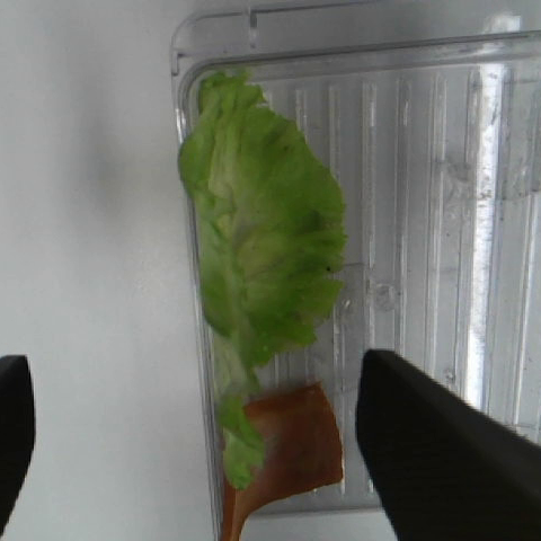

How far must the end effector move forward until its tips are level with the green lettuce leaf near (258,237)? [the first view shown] About 7.3 centimeters.
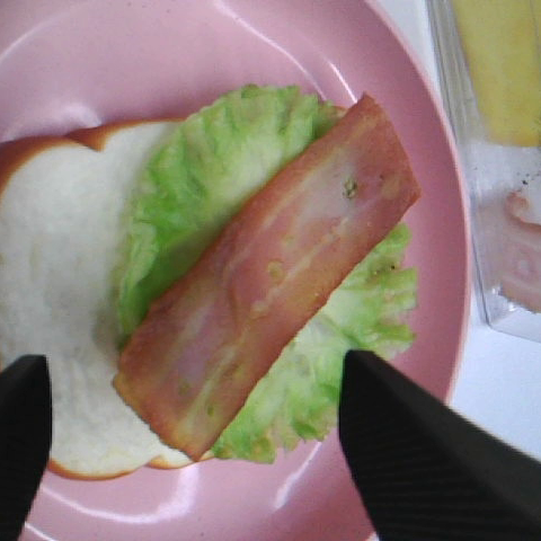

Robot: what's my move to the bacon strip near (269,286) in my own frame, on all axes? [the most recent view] To get to the bacon strip near (269,286): 2.3 centimeters to the right, 0.2 centimeters up and 4.9 centimeters forward.
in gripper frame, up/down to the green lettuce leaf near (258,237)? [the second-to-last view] You need 0.9 centimeters up.
